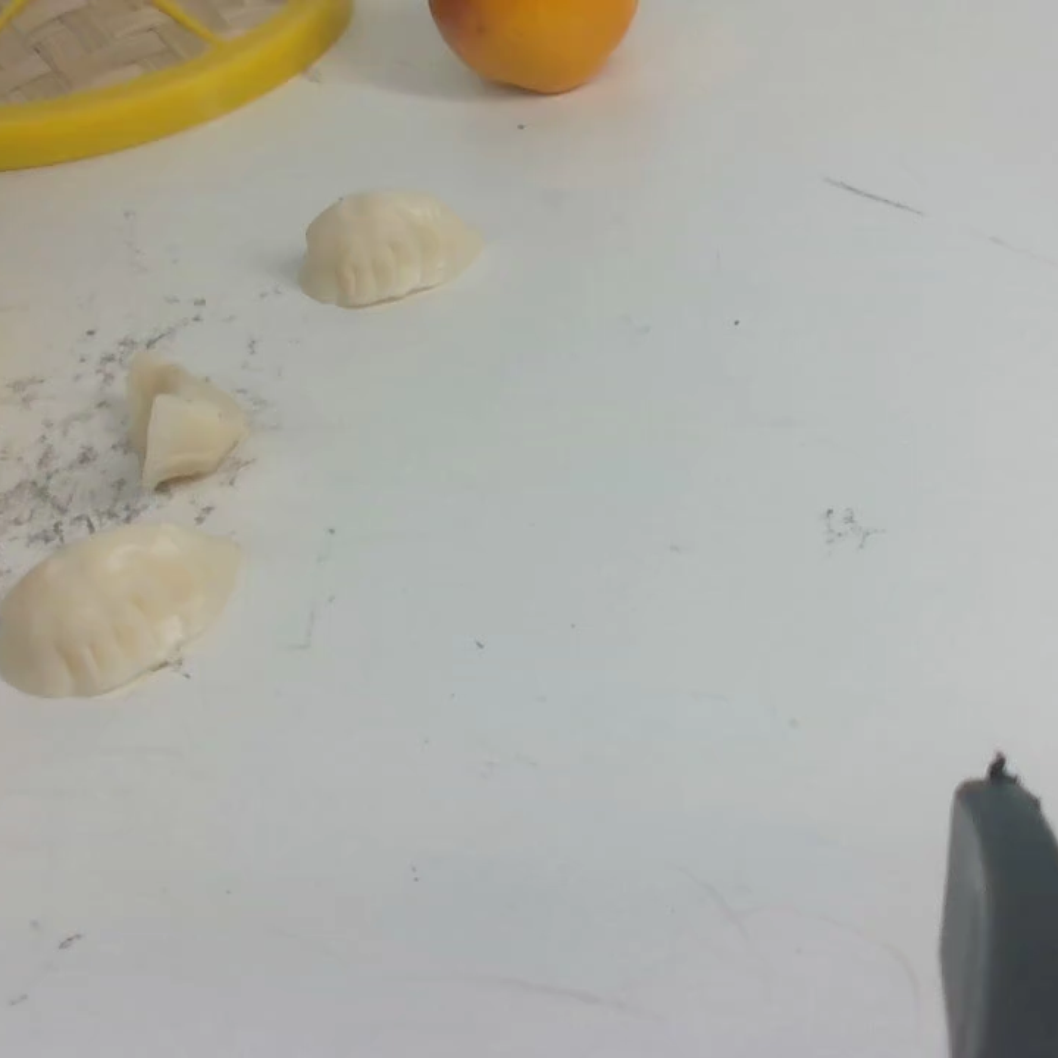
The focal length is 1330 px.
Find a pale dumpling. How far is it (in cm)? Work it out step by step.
Position in the image: (185, 416)
Opposite edges: (130, 425), (230, 398)
Span in the image = √((230 − 130)² + (425 − 398)²) = 104 px
True span ≈ 2.5 cm
Distance from the camera = focal length × true span / span in the image = 1330 × 2.5 / 104 = 32.0 cm
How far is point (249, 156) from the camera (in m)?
0.442
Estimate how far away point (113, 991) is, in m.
0.236
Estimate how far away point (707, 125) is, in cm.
41.2
